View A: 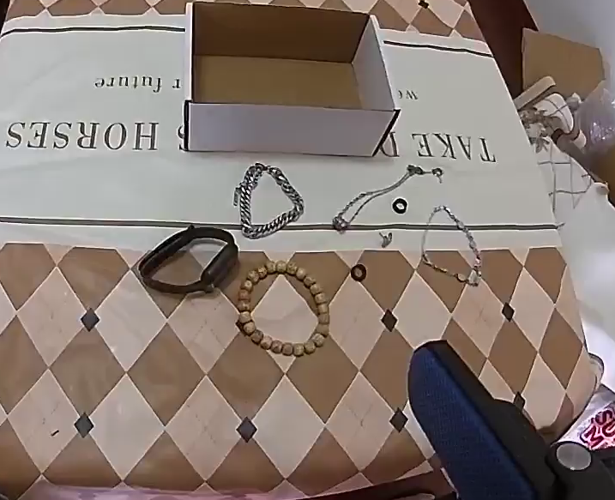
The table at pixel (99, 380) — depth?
36.3 cm
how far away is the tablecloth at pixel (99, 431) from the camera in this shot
34.9 cm
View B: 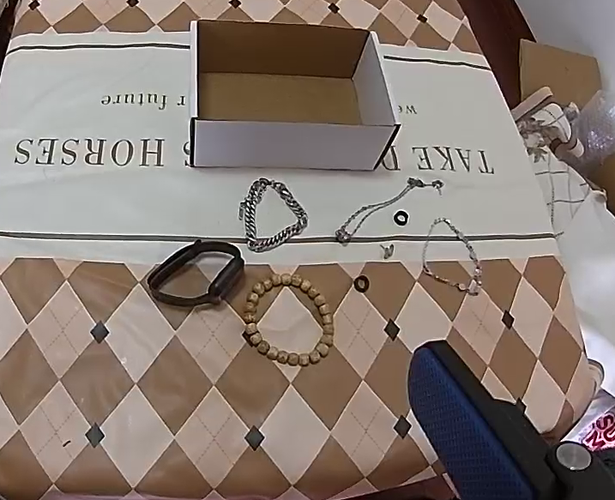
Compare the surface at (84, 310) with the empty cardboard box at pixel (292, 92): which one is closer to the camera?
The surface at (84, 310)
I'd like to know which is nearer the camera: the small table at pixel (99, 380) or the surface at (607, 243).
The small table at pixel (99, 380)
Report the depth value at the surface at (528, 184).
54.5 cm
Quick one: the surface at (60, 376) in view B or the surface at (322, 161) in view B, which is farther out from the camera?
The surface at (322, 161) in view B
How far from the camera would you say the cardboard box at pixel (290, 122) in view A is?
42.6 cm
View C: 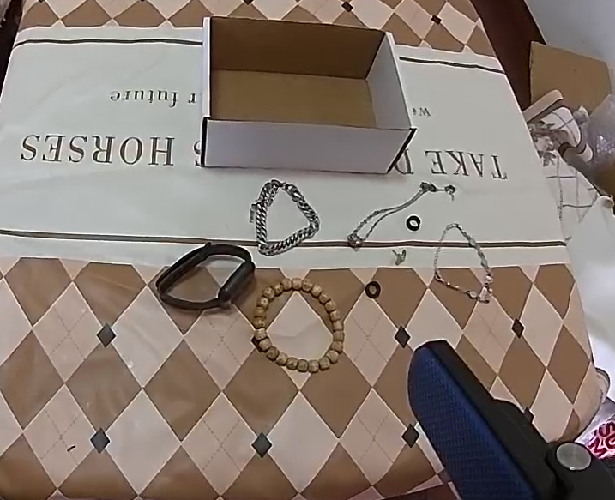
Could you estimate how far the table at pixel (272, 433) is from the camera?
38.3 cm
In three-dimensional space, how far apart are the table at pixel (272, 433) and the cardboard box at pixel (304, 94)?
31.9 cm
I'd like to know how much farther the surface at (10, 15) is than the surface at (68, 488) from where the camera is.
28.6 cm
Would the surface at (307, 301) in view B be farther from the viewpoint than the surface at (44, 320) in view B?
Yes
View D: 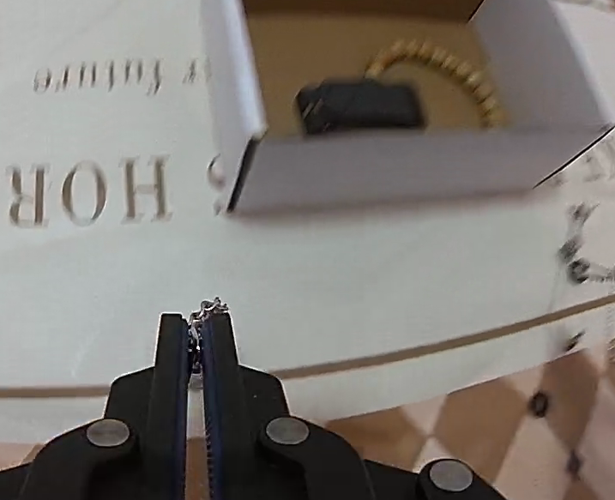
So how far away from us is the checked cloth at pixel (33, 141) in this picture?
21.6 cm
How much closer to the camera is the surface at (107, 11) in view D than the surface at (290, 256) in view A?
19.0 cm
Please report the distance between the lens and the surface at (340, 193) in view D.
23.0 cm
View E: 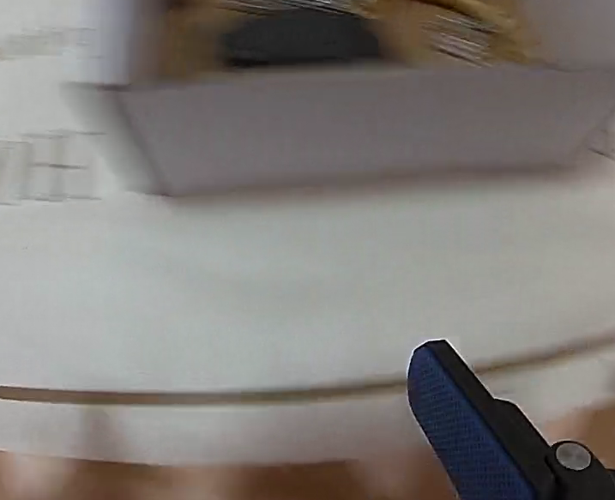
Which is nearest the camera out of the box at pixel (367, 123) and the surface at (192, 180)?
The box at pixel (367, 123)
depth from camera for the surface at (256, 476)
16.0 cm
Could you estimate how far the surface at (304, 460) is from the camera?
16.2 cm
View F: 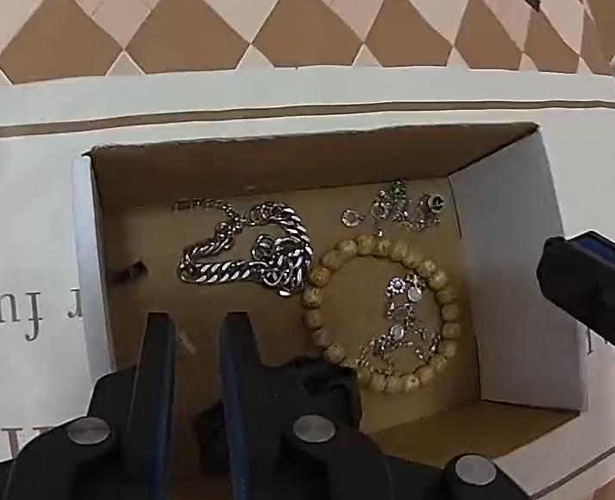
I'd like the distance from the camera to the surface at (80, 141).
20.1 cm
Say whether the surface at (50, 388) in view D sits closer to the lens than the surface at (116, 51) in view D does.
Yes
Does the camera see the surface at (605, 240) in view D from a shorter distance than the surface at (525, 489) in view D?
No
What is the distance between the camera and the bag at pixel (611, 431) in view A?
72.8 cm
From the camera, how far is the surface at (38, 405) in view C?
34.8 cm
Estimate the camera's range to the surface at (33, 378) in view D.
18.9 cm
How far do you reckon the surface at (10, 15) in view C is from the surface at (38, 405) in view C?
57.8 cm
